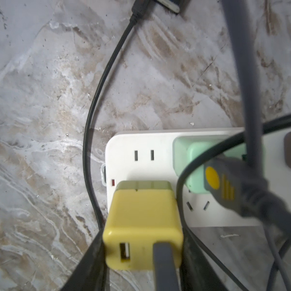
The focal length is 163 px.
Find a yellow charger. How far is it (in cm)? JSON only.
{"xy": [141, 209], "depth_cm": 8.8}
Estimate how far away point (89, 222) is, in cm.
16.3
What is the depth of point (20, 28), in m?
0.15
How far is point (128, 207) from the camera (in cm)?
9.0
